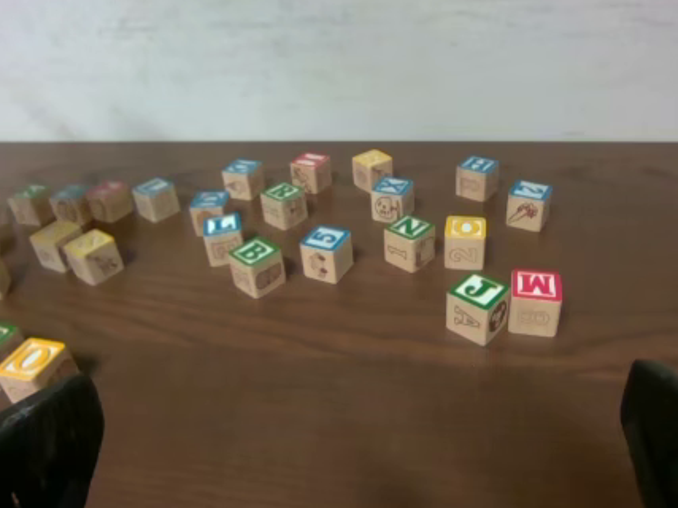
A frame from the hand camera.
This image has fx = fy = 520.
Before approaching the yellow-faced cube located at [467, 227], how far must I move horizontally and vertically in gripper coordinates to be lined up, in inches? right by 3.4 inches / down by 3.6 inches
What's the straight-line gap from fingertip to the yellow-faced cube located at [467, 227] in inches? about 12.3 inches
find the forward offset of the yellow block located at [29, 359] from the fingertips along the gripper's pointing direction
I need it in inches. about 6.8 inches
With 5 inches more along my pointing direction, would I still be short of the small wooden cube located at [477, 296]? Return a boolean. true
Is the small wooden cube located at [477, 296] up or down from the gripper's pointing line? down
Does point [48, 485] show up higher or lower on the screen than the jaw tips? lower
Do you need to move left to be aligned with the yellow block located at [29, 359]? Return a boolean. true
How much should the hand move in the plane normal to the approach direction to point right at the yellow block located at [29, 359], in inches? left by 7.6 inches / down by 5.0 inches
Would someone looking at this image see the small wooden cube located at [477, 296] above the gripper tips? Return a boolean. true
